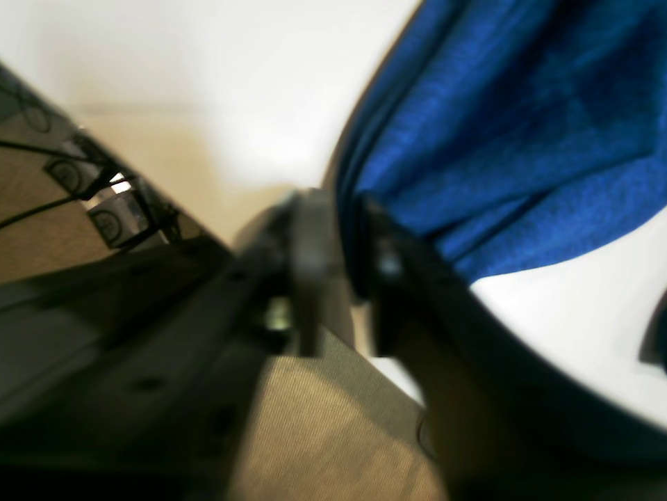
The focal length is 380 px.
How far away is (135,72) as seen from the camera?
127 mm

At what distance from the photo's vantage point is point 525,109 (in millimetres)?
119

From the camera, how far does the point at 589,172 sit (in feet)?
0.394

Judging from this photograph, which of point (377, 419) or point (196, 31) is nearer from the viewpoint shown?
point (196, 31)

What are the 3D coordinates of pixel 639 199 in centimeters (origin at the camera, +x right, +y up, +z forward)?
(10.1, 1.7, 12.4)

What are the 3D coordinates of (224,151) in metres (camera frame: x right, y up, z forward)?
(-0.038, 0.034, 0.132)

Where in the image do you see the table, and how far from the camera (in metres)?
(206,69), 0.128 metres

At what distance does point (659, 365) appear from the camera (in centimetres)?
15.6

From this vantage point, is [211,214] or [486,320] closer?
[486,320]

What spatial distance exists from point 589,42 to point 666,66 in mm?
24

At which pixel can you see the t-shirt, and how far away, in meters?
(517, 140), 0.118 meters

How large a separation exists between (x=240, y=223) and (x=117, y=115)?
55 millimetres

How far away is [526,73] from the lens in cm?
12.0

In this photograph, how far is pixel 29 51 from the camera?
0.125 metres

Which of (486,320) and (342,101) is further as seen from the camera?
(342,101)

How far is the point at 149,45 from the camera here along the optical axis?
12.6 cm

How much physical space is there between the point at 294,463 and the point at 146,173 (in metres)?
1.005

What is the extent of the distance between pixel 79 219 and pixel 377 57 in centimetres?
98.3

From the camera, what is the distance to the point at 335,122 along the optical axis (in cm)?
13.3
